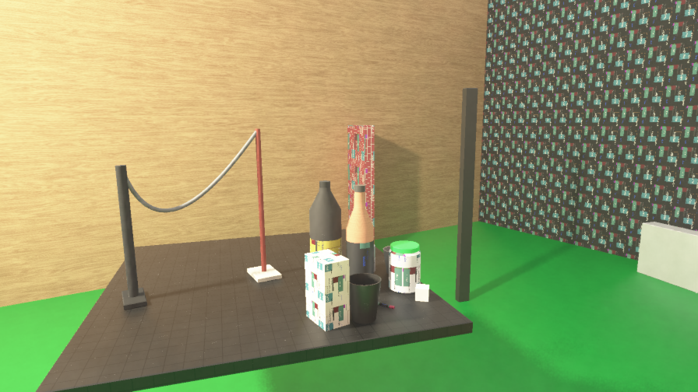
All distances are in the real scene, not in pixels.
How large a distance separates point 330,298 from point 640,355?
6.607 ft

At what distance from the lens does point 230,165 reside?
1217 mm

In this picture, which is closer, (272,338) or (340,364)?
(272,338)

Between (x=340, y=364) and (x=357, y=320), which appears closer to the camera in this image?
(x=357, y=320)

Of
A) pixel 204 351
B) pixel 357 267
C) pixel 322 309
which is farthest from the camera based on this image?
pixel 357 267

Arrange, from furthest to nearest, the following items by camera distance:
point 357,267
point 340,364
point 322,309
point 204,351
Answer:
point 340,364 > point 357,267 > point 322,309 > point 204,351

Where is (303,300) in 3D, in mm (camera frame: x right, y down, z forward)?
(-122, 280, 1135)

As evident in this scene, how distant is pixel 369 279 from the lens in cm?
104.8

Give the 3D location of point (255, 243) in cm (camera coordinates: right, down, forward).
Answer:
(-37.0, 18.9, 167.5)

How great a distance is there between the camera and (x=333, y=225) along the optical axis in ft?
3.737

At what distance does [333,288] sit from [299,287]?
0.293m

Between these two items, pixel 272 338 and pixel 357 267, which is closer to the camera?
pixel 272 338

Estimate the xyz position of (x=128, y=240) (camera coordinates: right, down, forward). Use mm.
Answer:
(-574, 116, 1104)

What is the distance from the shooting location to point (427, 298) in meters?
1.118

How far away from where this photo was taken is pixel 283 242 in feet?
5.553

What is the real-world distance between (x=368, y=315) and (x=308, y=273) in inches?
6.77

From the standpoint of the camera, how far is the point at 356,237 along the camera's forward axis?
1.133 metres

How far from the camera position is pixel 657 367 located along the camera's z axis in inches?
80.38

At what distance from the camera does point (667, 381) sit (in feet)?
6.338

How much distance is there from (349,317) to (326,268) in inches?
5.72

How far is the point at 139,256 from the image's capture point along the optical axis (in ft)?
5.021

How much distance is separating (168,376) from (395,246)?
0.623 meters

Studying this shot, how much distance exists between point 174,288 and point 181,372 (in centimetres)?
44.6
